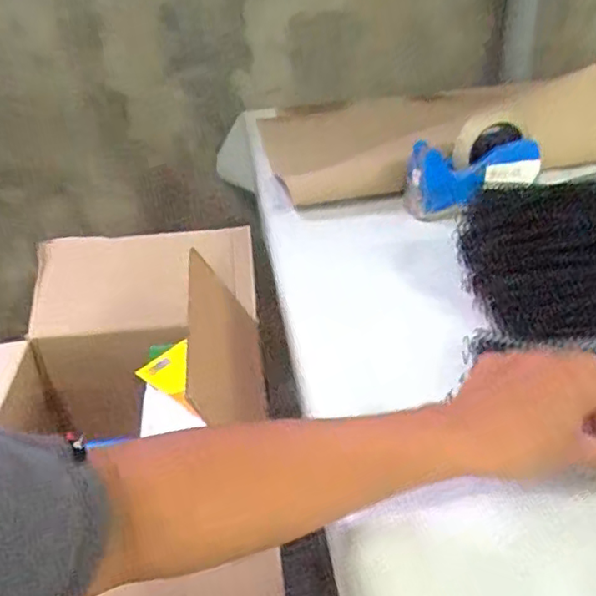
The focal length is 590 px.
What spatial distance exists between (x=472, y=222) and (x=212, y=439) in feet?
1.290

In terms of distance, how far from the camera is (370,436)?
0.332 metres

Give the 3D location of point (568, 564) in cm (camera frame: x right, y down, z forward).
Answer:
(15.5, 15.3, 33.5)

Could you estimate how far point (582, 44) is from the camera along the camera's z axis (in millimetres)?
1223

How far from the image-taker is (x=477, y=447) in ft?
1.076

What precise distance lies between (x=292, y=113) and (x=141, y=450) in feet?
3.024

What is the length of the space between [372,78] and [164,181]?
51.3cm

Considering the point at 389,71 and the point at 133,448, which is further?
the point at 389,71

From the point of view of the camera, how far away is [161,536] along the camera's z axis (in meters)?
0.311

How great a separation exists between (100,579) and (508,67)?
49.41 inches

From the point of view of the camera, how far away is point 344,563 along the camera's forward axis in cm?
35.8

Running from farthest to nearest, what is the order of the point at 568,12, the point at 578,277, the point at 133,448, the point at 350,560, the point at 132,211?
1. the point at 132,211
2. the point at 568,12
3. the point at 578,277
4. the point at 350,560
5. the point at 133,448

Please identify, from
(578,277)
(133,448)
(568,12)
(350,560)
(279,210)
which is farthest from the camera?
(568,12)

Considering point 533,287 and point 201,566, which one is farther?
point 533,287

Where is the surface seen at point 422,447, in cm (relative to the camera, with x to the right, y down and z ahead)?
(7.0, 8.4, 32.8)

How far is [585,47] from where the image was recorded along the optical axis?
4.038 feet

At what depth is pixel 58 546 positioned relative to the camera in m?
0.241

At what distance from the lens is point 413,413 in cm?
34.3

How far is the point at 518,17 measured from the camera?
1.211 m

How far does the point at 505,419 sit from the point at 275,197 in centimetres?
51.1

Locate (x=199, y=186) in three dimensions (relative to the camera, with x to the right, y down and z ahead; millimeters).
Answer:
(-229, -258, 1355)

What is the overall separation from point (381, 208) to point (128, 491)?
529 millimetres

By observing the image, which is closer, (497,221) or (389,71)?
(497,221)
